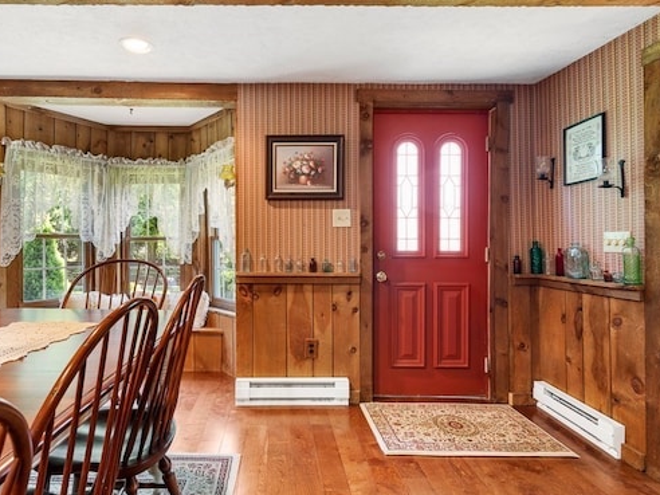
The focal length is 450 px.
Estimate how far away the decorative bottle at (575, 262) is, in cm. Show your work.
Opposite edges: (576, 242), (576, 279)
True size: about 21.5 cm
Size in pixels = 279 - 242 = 37 px
Distance = focal length * true size / size in pixels = 450 * 21.5 / 37 = 261.5 cm
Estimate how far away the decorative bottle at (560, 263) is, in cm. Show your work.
Opposite edges: (559, 247), (559, 276)
True size: about 18.2 cm
Size in pixels = 276 - 247 = 29 px
Distance = focal length * true size / size in pixels = 450 * 18.2 / 29 = 282.4 cm
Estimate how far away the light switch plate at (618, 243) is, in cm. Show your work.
Opposite edges: (602, 235), (630, 235)
True size: about 14.8 cm
Size in pixels = 630 - 602 = 28 px
Distance = focal length * true size / size in pixels = 450 * 14.8 / 28 = 237.9 cm
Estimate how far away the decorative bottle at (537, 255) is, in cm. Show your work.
Opposite edges: (535, 239), (537, 274)
True size: about 23.4 cm
Size in pixels = sqrt((537 - 535)^2 + (274 - 239)^2) = 35 px
Distance = focal length * true size / size in pixels = 450 * 23.4 / 35 = 300.9 cm
